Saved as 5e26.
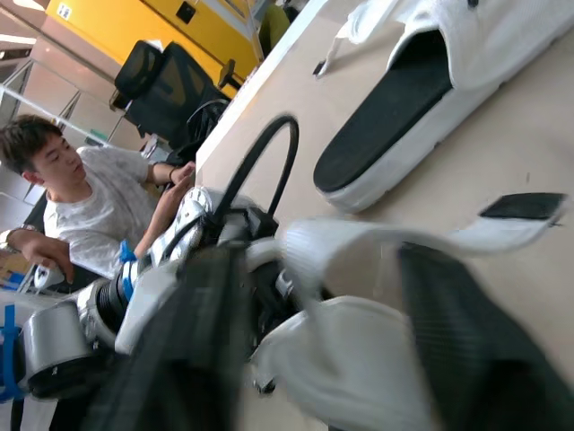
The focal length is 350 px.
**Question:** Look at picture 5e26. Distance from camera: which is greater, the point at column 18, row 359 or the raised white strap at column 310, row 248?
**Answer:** The point at column 18, row 359

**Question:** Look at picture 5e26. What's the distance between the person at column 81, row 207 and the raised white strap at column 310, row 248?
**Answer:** 1.183 metres

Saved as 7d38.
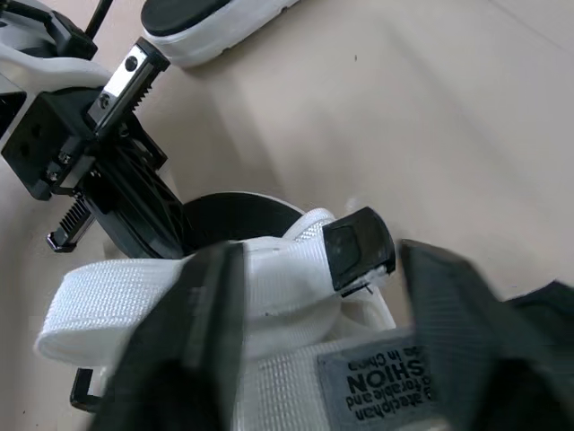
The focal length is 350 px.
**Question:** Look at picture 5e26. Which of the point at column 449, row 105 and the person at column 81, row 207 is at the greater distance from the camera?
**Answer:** The person at column 81, row 207

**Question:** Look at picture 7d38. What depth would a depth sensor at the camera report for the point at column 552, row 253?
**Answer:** 0.129 metres

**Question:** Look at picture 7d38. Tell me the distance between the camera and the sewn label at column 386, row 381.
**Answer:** 0.088 metres

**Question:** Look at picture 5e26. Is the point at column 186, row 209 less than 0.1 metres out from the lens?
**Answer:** No

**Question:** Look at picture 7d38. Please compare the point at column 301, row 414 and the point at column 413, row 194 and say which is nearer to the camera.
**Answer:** The point at column 301, row 414

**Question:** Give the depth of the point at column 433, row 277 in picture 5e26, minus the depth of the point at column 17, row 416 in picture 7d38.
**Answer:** -0.112 metres

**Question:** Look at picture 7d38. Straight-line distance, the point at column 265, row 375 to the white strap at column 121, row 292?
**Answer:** 0.047 metres

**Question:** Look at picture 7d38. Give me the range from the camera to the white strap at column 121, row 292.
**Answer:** 0.100 metres

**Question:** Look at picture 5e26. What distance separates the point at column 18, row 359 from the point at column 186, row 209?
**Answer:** 0.187 metres

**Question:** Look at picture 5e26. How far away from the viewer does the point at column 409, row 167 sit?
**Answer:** 0.220 metres

